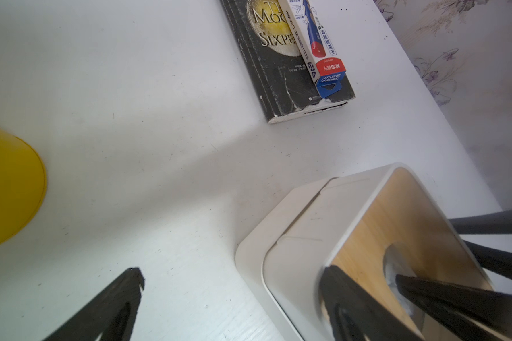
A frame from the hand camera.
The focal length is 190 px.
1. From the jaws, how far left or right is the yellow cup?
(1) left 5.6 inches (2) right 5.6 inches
1
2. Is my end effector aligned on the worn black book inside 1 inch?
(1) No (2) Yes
1
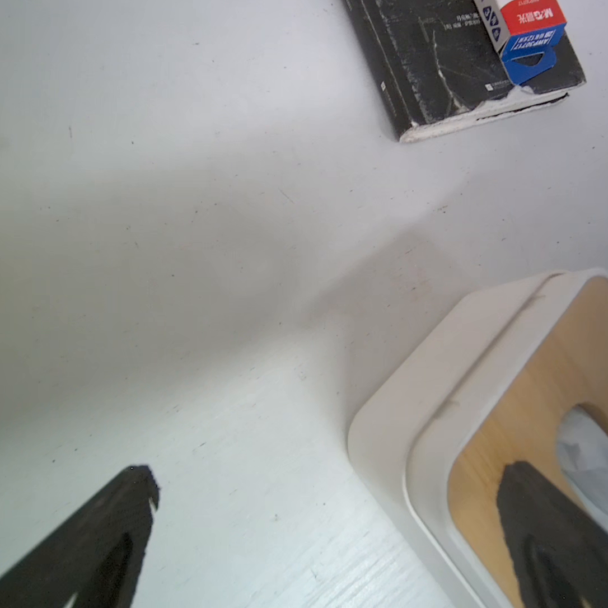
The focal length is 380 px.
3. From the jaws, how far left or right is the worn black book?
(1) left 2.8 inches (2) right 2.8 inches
2
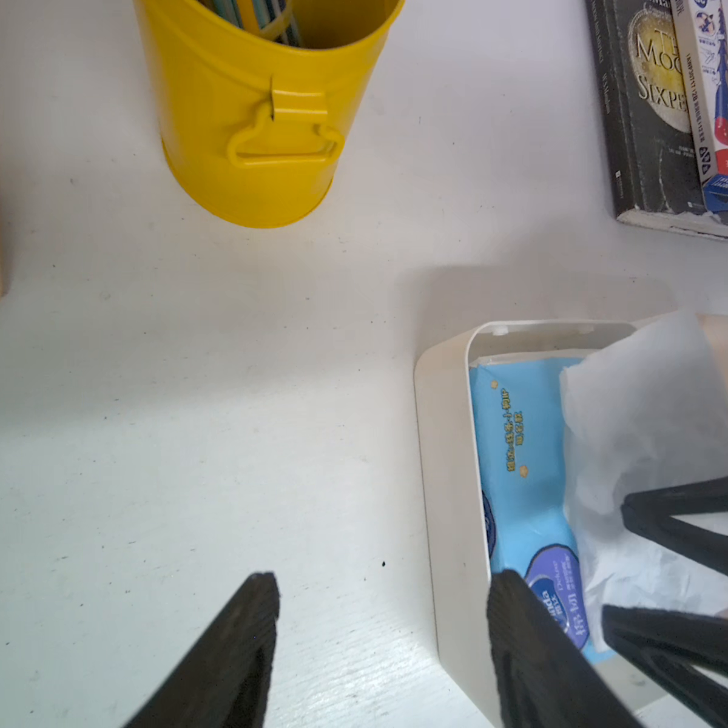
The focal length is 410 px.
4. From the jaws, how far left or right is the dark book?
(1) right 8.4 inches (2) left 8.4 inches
1
